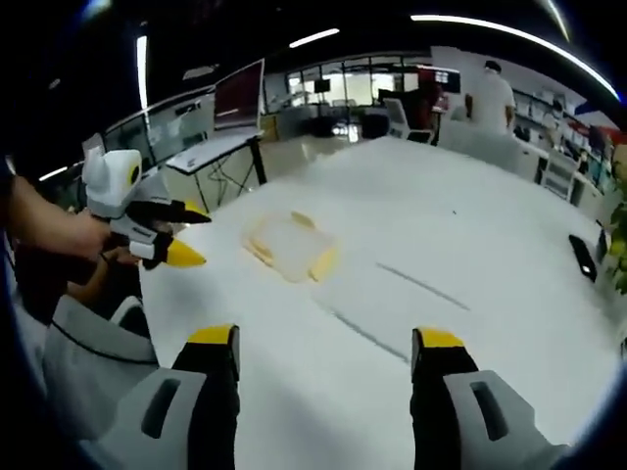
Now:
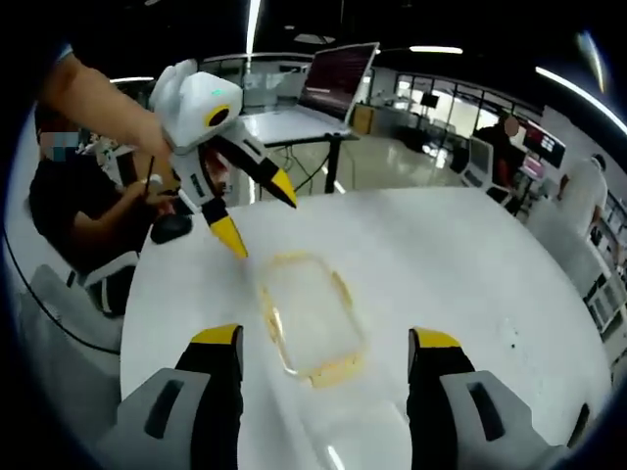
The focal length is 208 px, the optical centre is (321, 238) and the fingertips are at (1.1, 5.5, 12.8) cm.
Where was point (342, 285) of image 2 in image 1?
[306, 220]
